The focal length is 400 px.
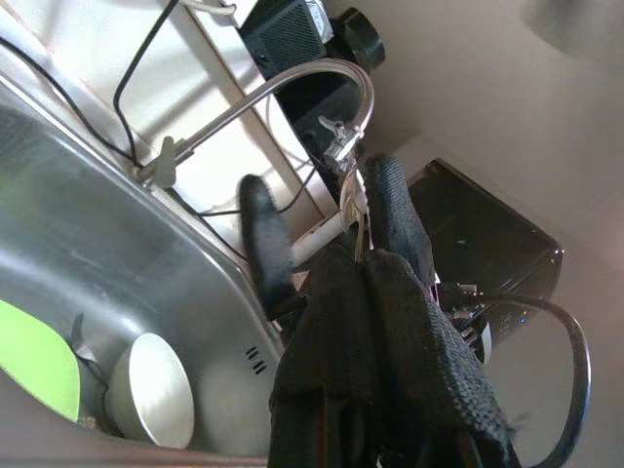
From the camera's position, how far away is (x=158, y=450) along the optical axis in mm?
234

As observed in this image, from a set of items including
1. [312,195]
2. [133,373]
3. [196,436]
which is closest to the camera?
[133,373]

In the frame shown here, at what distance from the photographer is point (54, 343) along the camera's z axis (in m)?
0.44

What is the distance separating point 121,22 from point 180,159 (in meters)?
0.18

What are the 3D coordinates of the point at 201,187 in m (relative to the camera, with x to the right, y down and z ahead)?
(-0.206, -0.085, 0.695)

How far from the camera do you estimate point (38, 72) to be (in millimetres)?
454

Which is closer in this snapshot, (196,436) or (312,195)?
(196,436)

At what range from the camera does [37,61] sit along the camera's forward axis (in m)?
0.45

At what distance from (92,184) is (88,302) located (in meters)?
0.18

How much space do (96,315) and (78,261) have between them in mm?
86

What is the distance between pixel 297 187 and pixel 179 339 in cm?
36.8

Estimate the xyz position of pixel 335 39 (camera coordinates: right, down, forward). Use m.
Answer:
(0.040, -0.399, 0.785)

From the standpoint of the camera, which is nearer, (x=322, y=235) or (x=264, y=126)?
(x=264, y=126)

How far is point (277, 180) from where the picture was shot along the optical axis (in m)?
0.78

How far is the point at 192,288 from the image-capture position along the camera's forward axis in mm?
645

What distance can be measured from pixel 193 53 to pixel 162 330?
0.43 meters

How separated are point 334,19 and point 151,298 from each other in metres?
0.68

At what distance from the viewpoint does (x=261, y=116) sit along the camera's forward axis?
629 mm

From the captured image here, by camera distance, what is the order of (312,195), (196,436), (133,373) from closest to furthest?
(133,373) < (196,436) < (312,195)

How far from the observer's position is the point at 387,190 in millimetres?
174

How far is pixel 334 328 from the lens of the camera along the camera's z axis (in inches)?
2.62

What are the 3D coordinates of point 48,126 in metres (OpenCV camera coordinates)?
(-0.283, -0.115, 0.406)
